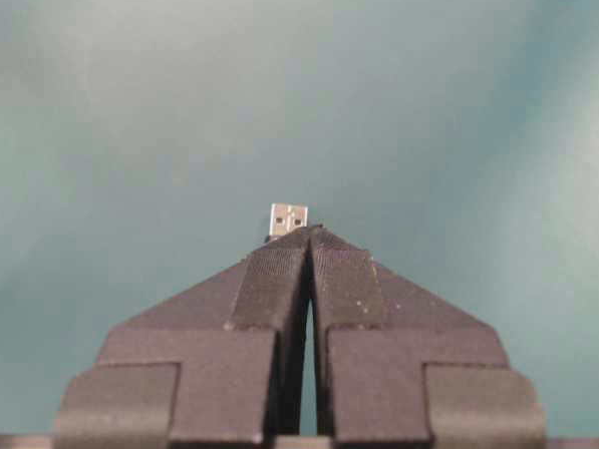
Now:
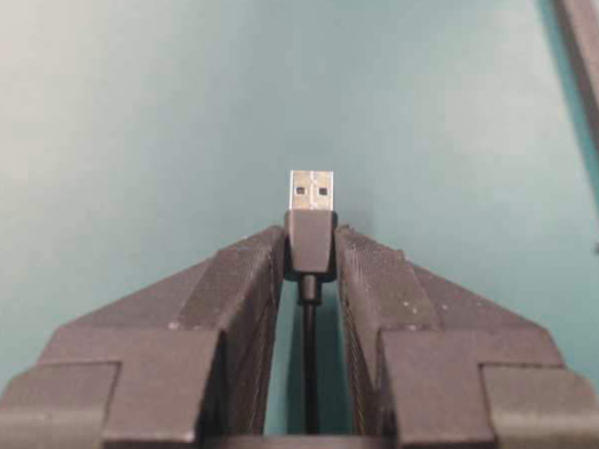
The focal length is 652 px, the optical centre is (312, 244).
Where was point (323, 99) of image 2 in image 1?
[530, 189]
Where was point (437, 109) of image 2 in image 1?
out of view
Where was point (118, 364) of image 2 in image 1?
on the gripper
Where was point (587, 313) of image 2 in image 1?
out of view
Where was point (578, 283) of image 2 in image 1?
out of view
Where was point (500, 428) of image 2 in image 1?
on the gripper
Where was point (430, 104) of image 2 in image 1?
out of view
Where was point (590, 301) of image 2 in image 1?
out of view
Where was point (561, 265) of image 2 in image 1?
out of view
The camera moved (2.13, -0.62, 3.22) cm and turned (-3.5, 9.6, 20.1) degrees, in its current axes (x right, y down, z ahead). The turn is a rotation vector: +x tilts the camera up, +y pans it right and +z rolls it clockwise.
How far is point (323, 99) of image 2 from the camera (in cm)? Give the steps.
Same point in image 1: (530, 189)
Lens distortion: small
With the camera's turn undone = (530, 189) rotated by (3.5, -9.6, -20.1) degrees = (380, 101)
Shift in x = 380 - 323 = 57 px
Pixels from centre = 380 - 312 = 68 px
Depth = (focal length * move right - pixels from centre * move ahead) / shift = (652 * 2.13 - 68 * 3.22) / 57 = (1388.76 - 218.96) / 57 = 1169.8 / 57 = 20.5 cm
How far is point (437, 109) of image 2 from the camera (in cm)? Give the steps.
Same point in image 1: out of view, so can't triangulate
Depth: about 21.0 cm
